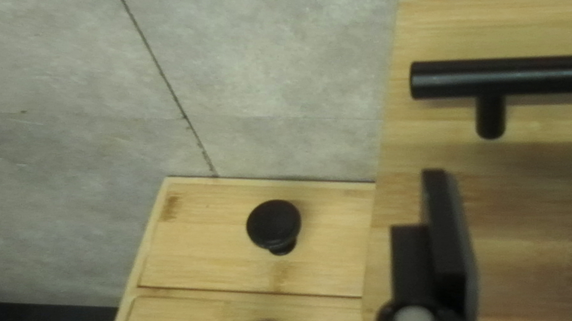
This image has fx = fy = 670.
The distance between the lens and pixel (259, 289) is 39 centimetres.
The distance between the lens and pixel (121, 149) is 43 centimetres.
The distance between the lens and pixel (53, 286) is 66 centimetres.
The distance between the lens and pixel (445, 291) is 11 centimetres.
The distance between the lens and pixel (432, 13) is 28 centimetres.
